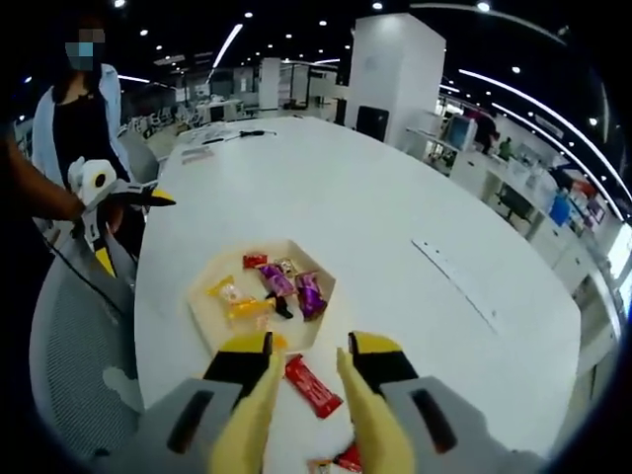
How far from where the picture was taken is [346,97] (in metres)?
3.075

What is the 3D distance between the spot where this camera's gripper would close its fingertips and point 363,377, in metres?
0.061

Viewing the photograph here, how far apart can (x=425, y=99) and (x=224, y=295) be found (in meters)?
3.423

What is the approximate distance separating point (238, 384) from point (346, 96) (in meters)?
4.049

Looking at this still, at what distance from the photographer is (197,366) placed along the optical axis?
20.7 centimetres

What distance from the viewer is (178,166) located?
67.8 cm

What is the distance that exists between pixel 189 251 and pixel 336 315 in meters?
0.299

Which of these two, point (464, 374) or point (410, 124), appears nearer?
point (464, 374)

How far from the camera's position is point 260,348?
0.277 ft

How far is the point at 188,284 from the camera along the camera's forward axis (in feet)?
0.994

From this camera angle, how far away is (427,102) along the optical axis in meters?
2.238

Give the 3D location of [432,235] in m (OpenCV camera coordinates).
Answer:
(0.298, -0.016, 0.456)

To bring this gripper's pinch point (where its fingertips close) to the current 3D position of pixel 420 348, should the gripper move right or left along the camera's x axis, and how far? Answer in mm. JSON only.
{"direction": "right", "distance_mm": 150}

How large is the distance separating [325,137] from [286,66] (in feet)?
19.034

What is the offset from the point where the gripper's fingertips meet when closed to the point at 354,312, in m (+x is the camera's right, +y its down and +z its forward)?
(0.051, 0.051, 0.168)

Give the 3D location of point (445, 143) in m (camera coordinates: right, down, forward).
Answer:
(1.508, -1.111, 1.795)

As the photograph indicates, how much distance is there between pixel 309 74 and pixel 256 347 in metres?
6.801

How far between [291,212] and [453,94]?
22.682 feet

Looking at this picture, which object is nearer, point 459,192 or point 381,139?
point 459,192

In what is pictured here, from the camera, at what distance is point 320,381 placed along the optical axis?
20.7 centimetres

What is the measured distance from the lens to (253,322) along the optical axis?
255mm

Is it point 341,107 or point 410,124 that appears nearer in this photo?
point 410,124

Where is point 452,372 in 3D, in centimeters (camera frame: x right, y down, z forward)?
(21.2, 19.8, 21.2)

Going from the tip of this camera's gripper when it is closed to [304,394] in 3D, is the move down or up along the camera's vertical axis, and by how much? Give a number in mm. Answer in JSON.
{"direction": "down", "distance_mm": 124}

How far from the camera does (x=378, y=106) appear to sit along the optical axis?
2.330 metres

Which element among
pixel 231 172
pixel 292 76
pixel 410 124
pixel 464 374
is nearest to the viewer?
pixel 464 374

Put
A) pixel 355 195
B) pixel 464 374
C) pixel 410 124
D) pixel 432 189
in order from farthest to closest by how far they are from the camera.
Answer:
pixel 410 124, pixel 432 189, pixel 355 195, pixel 464 374
